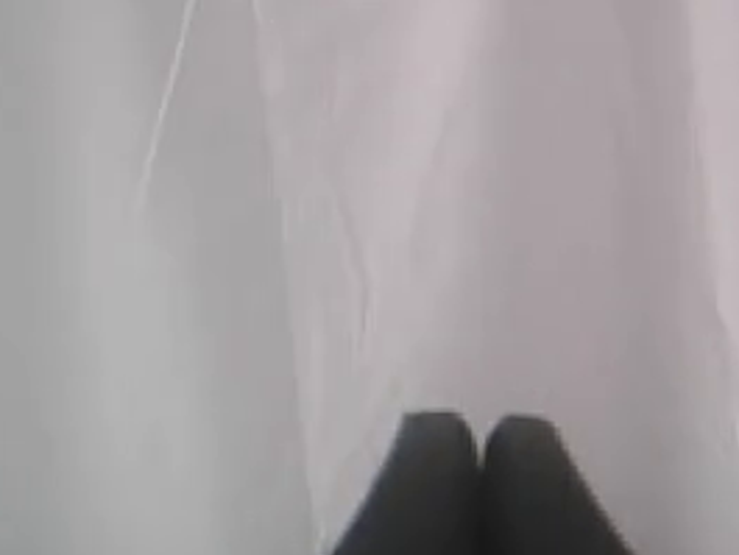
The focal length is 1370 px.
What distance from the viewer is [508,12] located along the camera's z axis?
675 mm

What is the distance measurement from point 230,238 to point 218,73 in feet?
0.273

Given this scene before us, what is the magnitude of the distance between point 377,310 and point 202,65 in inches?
6.00

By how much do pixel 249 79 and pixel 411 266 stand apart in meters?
0.125

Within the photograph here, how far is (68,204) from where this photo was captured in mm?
696

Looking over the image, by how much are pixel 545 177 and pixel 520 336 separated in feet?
0.273

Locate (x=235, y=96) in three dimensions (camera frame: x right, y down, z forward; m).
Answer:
(-0.067, -0.090, 0.684)

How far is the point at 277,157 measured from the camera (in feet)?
2.269

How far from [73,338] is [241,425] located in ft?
0.312

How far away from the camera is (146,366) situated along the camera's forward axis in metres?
0.717

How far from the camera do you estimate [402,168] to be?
0.693 m

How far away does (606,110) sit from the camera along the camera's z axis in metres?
0.685

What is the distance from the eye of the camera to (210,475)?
2.399 ft

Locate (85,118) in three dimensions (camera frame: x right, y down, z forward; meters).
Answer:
(-0.140, -0.079, 0.689)

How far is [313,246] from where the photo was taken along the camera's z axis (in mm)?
701

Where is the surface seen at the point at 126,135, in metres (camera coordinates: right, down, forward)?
(-0.120, -0.071, 0.689)

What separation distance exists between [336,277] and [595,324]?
0.444ft

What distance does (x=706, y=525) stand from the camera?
72.9cm
